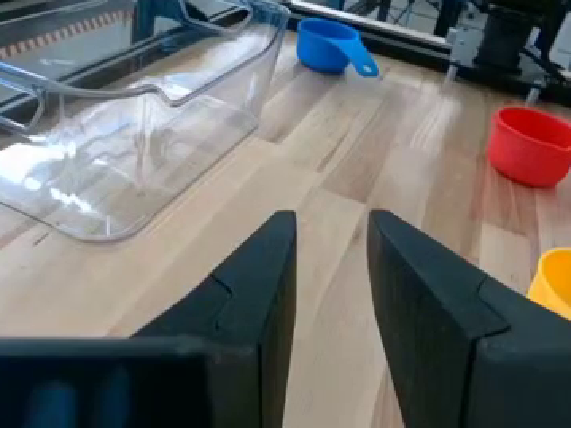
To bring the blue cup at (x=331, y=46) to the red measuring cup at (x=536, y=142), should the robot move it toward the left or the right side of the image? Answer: Right
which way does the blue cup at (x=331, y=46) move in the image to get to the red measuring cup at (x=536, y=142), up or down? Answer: Down
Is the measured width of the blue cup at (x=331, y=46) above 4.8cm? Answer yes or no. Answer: Yes
